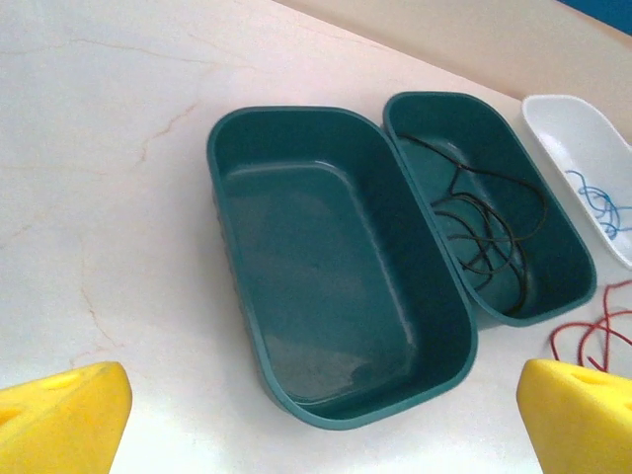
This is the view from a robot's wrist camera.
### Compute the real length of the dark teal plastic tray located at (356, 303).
roughly 0.241 metres

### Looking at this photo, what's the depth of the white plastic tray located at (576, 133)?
roughly 0.523 metres

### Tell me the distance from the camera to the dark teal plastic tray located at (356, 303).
roughly 0.329 metres

